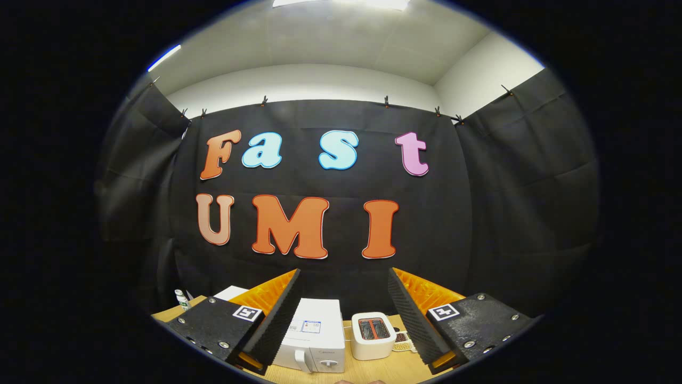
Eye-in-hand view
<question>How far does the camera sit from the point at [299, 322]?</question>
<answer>12in or so.</answer>
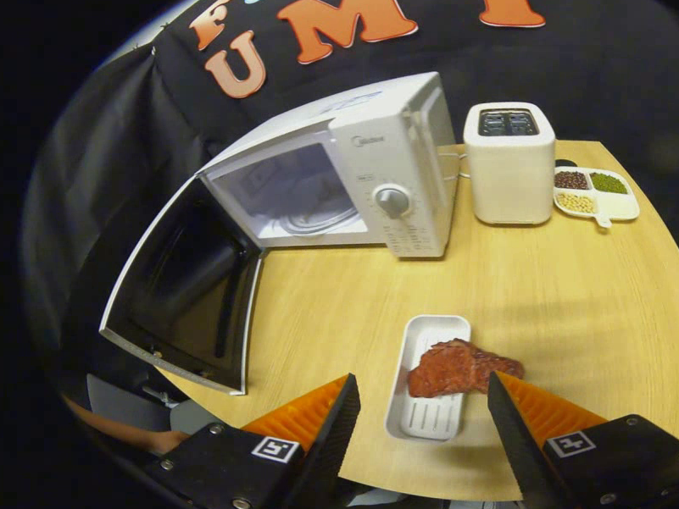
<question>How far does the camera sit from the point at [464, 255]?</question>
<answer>14in or so.</answer>
